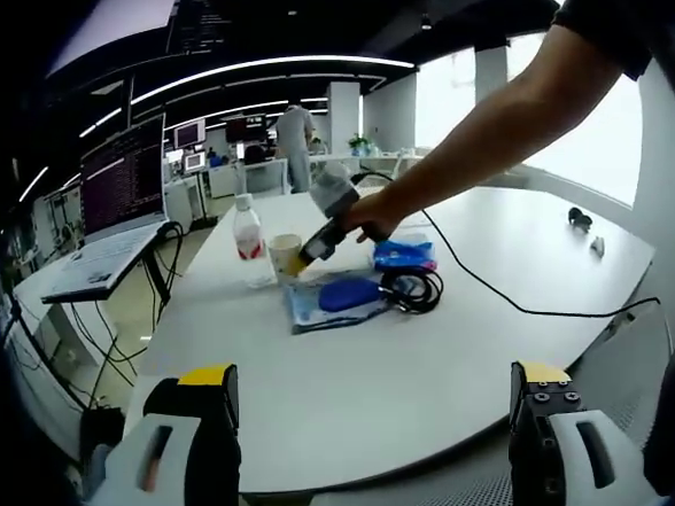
| true distance the point at (x=408, y=77) to the point at (x=330, y=228) (feet) | 17.2 |
| real distance the point at (x=245, y=325) to the point at (x=344, y=78) (feet) | 20.4 |
| the point at (x=344, y=78) camera depth (feet) | 15.7 |
